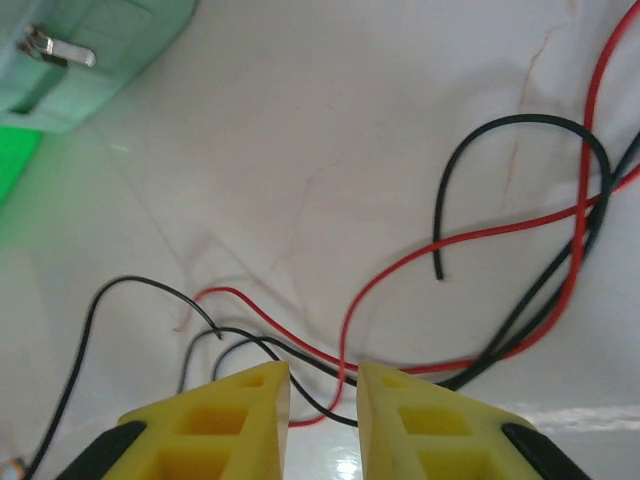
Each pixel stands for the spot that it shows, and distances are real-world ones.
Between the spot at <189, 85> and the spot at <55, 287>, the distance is 30.4 cm.
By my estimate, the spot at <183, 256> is 29.8 cm from the camera.
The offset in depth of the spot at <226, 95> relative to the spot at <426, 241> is 6.9 cm.
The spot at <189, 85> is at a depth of 27.8 cm.
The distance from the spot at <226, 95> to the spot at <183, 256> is 12.2 cm.
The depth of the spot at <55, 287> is 43.5 cm.
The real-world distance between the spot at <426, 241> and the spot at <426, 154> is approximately 4.1 cm.
